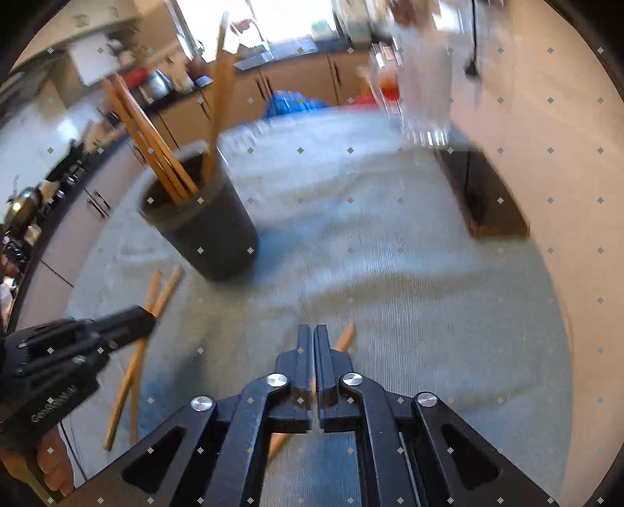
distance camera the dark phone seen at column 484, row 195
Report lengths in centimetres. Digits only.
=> 20.3
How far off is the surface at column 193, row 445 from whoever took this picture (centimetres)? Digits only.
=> 4.4
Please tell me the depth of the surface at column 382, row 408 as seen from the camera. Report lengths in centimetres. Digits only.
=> 6.3
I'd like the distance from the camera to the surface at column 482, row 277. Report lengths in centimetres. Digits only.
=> 16.7
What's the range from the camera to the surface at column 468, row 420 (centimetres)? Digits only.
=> 11.4
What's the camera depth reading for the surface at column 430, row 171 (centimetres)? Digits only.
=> 24.9
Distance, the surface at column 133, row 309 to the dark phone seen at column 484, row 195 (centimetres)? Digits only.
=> 35.0
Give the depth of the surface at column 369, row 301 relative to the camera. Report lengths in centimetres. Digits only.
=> 18.2
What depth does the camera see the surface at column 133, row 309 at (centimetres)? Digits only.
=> 14.3
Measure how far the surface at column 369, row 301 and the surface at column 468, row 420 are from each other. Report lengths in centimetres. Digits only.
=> 12.2
